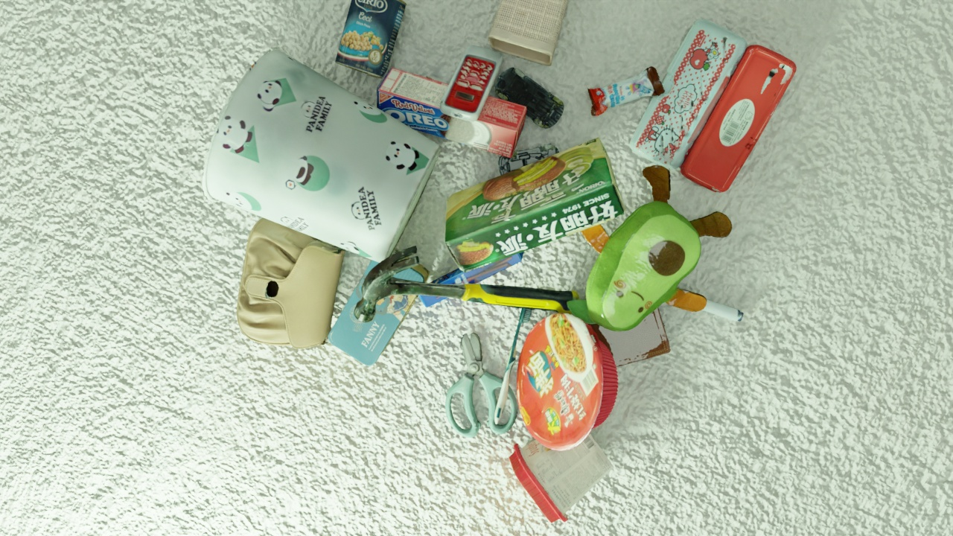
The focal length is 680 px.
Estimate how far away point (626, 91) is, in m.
0.95
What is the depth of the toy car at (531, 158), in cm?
99.0
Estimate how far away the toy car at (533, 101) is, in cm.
97.7
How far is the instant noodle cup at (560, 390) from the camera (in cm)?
98.2
